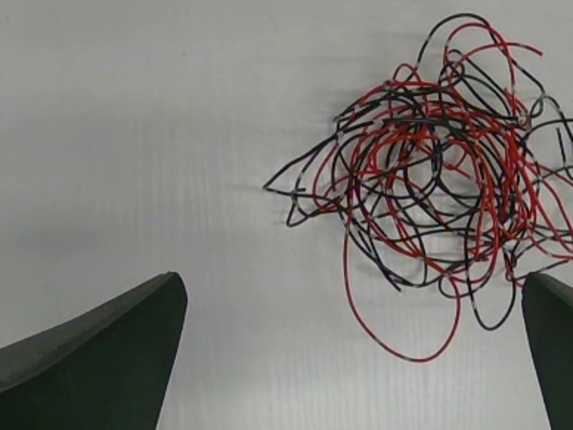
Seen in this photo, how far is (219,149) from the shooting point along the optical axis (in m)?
0.266

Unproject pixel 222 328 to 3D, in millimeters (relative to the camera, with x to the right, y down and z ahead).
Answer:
(-31, 53, 269)

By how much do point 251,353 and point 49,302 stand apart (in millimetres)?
91

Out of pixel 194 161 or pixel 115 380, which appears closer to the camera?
pixel 115 380

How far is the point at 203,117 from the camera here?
265 mm

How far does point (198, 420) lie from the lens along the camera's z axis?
269 mm

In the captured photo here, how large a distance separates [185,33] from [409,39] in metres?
0.104

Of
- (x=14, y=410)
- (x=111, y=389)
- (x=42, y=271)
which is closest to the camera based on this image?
(x=14, y=410)

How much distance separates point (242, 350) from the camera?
27.0cm

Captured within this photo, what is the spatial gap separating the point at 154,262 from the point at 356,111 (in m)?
0.115

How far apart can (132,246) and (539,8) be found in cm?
22.8

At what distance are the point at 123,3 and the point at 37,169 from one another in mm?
81

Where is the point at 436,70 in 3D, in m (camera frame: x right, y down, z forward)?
(0.071, -0.070, 0.274)

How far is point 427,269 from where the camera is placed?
276mm

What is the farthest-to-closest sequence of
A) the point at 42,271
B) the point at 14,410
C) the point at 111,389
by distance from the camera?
the point at 42,271
the point at 111,389
the point at 14,410

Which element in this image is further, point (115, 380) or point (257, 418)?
point (257, 418)

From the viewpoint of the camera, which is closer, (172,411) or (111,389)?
(111,389)

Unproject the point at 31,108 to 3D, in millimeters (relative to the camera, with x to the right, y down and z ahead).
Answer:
(-110, -45, 258)

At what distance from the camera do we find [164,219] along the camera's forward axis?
0.868ft

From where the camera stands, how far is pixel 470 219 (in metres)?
0.272

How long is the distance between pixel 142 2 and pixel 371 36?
104 millimetres

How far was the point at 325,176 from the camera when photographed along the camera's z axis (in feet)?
0.889

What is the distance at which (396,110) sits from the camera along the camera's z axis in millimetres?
263
